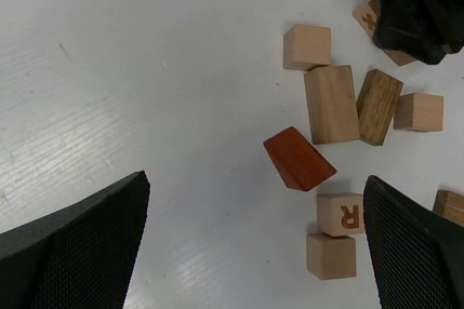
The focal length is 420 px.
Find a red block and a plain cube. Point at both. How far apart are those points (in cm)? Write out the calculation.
Red block: at (301, 165), depth ≈ 32.0 cm
Plain cube: at (306, 42), depth ≈ 32.5 cm
Gap in the image plane ≈ 9.4 cm
Depth gap = 32.5 - 32.0 = 0.5 cm
Straight-line distance = √(gap in the image plane² + depth gap²) = √(9.4² + 0.5²) = 9.4 cm
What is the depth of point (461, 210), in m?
0.372
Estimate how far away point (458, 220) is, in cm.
37.1
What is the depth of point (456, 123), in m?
0.393
